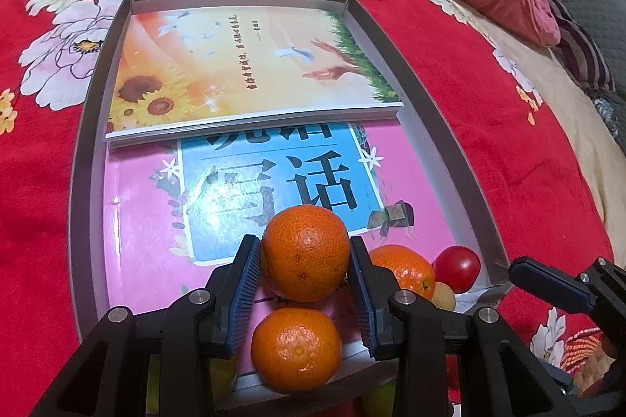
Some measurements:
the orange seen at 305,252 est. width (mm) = 35
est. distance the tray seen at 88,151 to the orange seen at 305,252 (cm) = 12.4
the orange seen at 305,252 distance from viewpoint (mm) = 98
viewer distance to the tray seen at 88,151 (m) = 0.117
